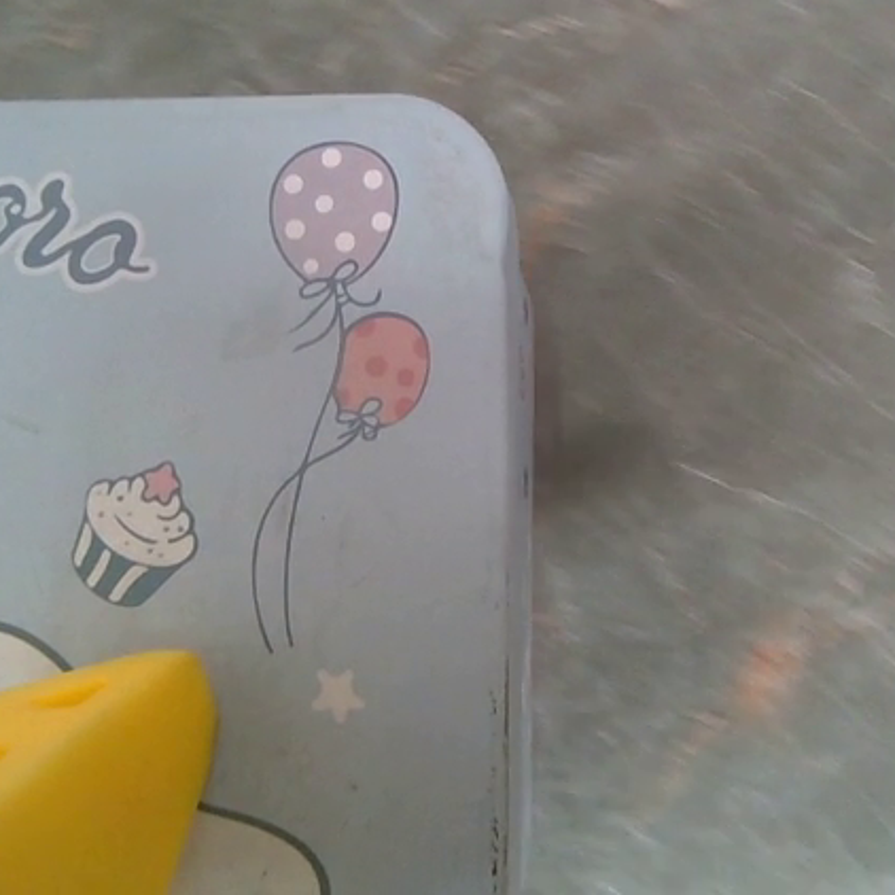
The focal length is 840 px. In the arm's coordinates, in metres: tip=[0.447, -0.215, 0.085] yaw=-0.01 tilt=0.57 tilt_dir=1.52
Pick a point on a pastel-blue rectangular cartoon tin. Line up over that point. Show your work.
Pastel-blue rectangular cartoon tin: pixel (181, 450)
Where the gripper would land: (578, 605)
Offset right in the image ~ -0.044 m
Offset up in the image ~ 0.029 m
Image right, in the arm's axes = (cos(yaw), sin(yaw)) = (cos(-0.01), sin(-0.01)) = (1.000, -0.010)
Image up, in the arm's axes = (-sin(yaw), cos(yaw)) = (0.010, 1.000)
Move = offset right * image right + offset up * image up = -0.044 * (1.000, -0.010) + 0.029 * (0.010, 1.000) = (-0.044, 0.029) m
New position = tip + move = (0.447, -0.215) + (-0.044, 0.029) = (0.403, -0.186) m
Distance to move = sqrt((-0.044)**2 + 0.029**2) = 0.053 m
Lined up before moving (within 0.02 m)? 0.053 >= 0.02, so no
